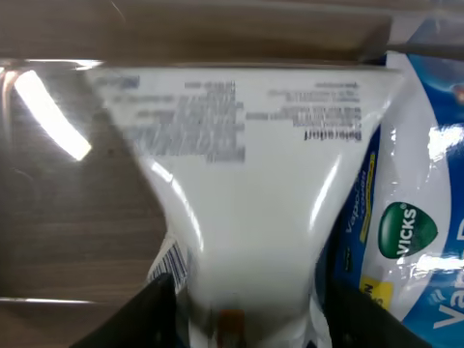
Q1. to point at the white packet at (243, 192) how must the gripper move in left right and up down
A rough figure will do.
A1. 0 cm left; 3 cm up

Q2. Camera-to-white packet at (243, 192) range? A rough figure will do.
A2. 8 cm

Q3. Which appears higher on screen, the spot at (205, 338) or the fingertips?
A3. the fingertips

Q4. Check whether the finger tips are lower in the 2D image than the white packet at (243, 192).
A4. yes

